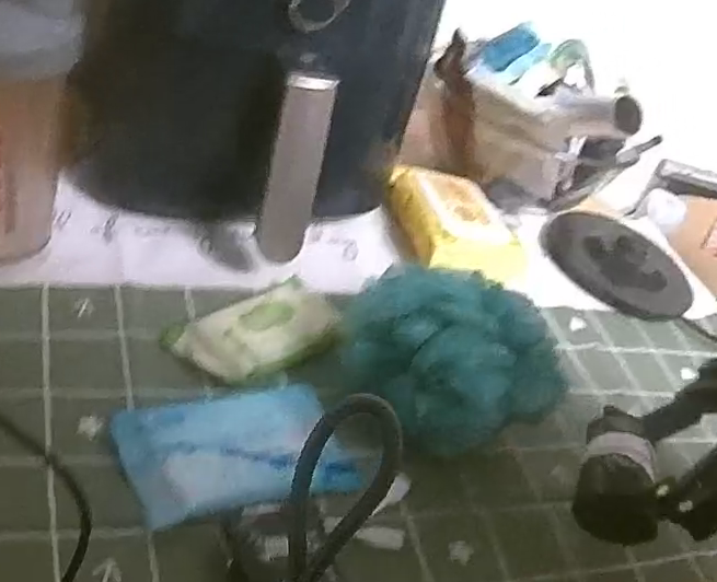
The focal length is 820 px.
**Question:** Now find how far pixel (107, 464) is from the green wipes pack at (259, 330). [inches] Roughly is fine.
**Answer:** Roughly 5 inches

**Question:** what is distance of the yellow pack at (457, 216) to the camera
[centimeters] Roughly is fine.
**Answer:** Roughly 65 centimeters

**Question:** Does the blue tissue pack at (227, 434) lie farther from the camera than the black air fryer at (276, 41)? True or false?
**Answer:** False

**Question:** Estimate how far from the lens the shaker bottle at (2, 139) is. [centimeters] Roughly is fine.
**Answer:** Roughly 43 centimeters

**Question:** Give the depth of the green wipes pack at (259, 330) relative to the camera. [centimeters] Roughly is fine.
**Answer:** Roughly 50 centimeters

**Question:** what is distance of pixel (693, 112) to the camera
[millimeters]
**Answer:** Roughly 1107 millimeters

